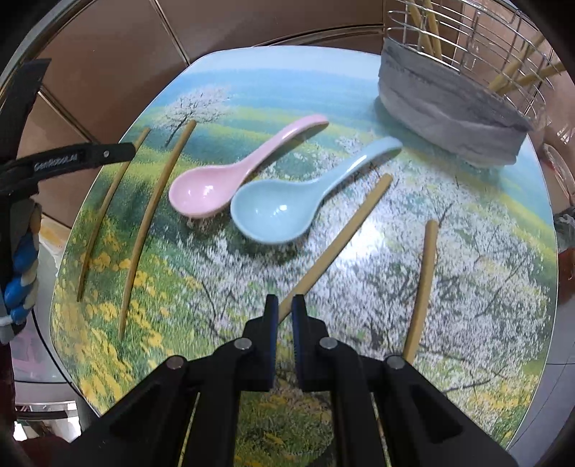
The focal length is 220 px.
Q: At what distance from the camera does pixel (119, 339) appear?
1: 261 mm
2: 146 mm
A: 2: 146 mm
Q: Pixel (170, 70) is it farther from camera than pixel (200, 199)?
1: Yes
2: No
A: 1: Yes
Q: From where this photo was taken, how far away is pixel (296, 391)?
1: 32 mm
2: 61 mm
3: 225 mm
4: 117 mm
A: 4: 117 mm
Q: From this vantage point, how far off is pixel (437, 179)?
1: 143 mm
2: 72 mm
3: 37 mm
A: 1: 143 mm
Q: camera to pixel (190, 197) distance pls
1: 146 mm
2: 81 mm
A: 1: 146 mm
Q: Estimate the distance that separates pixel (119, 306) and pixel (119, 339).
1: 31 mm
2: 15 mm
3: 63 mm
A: 1: 31 mm
